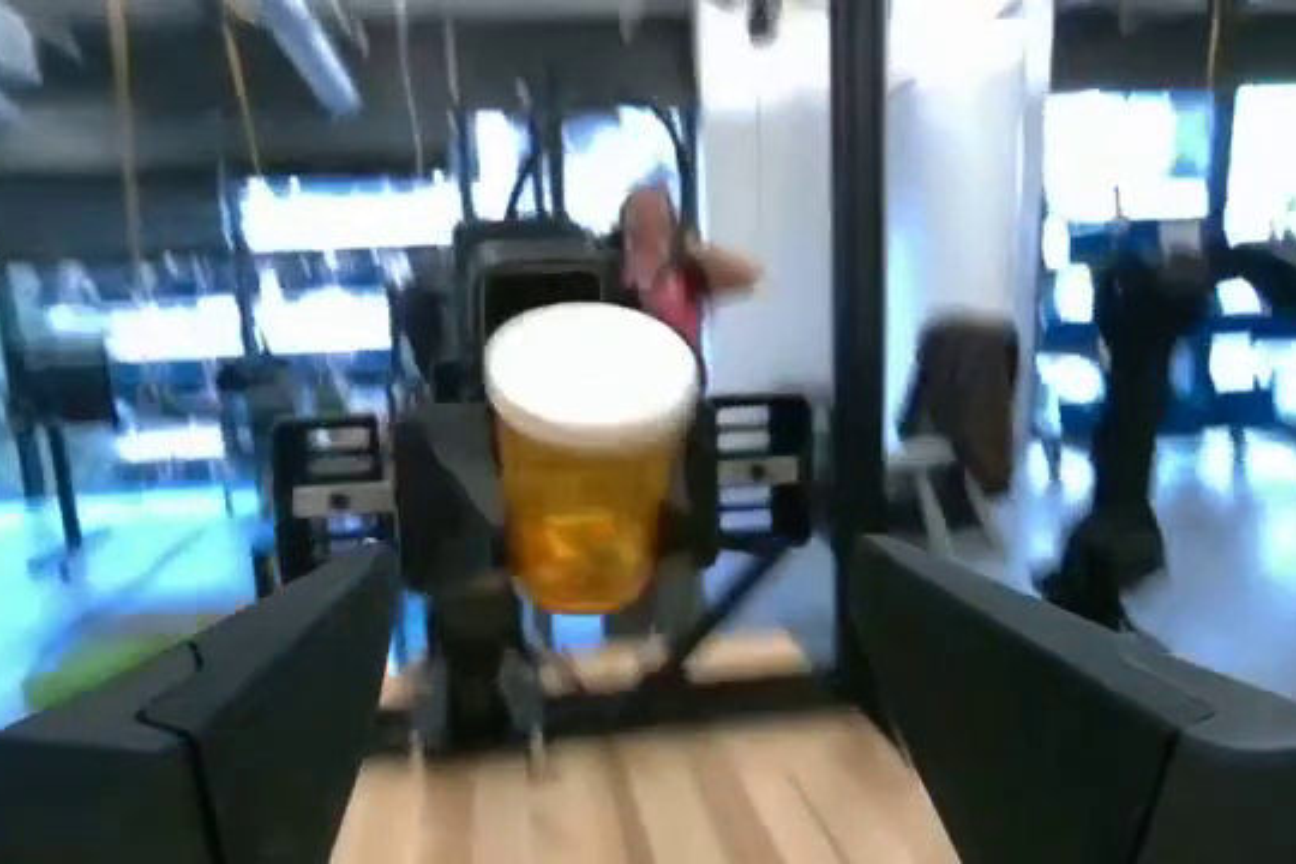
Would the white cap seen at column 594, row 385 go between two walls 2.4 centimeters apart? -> no
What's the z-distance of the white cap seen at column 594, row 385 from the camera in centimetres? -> ~15.7 centimeters
